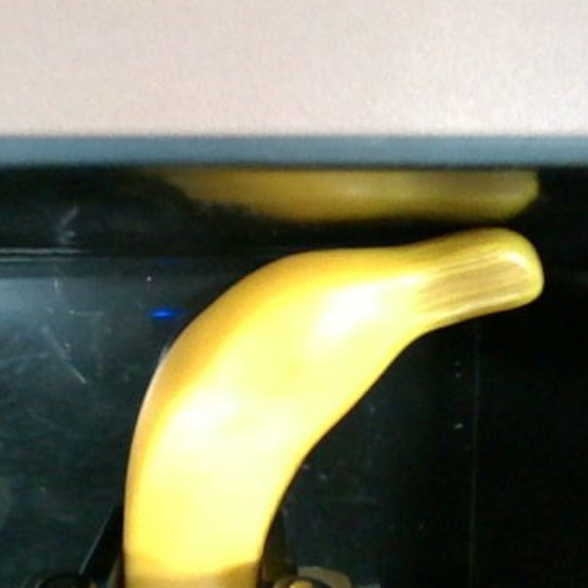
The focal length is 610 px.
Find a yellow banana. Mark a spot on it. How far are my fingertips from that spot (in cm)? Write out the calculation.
Where the fingertips would meet: pixel (197, 564), depth ~ 16.4 cm
Yellow banana: pixel (298, 195), depth ~ 9.4 cm
Ahead = object depth - fingertip depth = 9.4 - 16.4 = -7.0 cm
Right of the fingertips ~ 2.0 cm
Down from the fingertips ~ -8.4 cm
Straight-line distance = sqrt(ahead**2 + right**2 + down**2) = sqrt((-7.0)**2 + 2.0**2 + (-8.4)**2) = 11.1 cm
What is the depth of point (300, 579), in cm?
12.1
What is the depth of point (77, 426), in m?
0.170
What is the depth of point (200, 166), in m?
0.076
